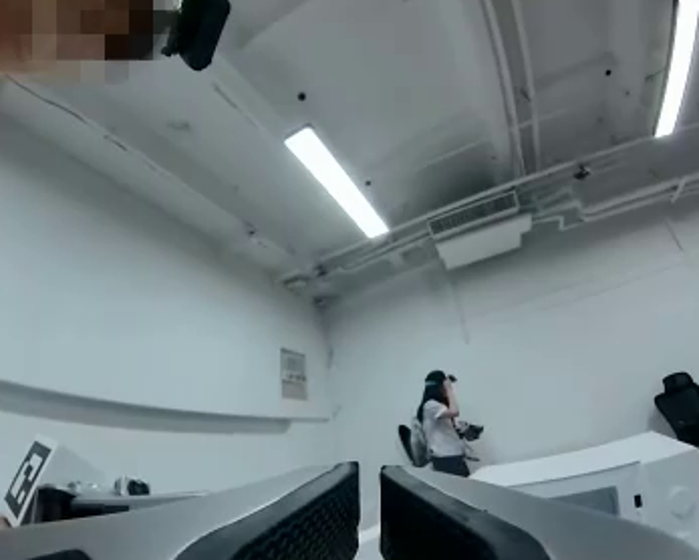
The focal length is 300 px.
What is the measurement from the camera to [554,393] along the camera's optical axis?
96.36 inches

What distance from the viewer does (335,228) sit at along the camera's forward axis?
321.2 cm

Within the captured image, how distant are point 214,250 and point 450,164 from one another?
7.795 feet

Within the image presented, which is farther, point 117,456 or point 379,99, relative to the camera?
point 379,99

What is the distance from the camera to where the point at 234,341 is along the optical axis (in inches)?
103.22

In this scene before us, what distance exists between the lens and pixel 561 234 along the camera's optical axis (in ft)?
9.652

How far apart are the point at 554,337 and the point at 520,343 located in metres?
0.352

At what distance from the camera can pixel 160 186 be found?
2.234 meters

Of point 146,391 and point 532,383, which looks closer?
point 146,391

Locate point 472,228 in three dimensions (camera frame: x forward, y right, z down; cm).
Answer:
(278.2, 116.5, -50.7)

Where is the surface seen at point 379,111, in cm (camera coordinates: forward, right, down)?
(228.2, 22.6, -133.6)

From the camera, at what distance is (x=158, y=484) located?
159.7cm

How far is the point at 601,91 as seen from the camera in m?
2.146

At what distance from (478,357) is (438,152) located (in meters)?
2.065

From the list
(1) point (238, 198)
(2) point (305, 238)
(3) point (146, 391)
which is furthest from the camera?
(2) point (305, 238)

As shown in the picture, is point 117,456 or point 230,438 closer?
point 117,456

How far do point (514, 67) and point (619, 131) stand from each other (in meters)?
1.655

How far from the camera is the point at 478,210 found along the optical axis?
2647mm

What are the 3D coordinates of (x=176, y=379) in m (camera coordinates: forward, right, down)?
(2.005, -1.283, 0.705)

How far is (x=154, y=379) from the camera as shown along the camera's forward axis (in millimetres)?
1857

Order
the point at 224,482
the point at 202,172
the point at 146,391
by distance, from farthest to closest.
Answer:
the point at 202,172, the point at 224,482, the point at 146,391

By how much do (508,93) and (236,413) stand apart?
3337 mm

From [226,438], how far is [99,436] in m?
1.006
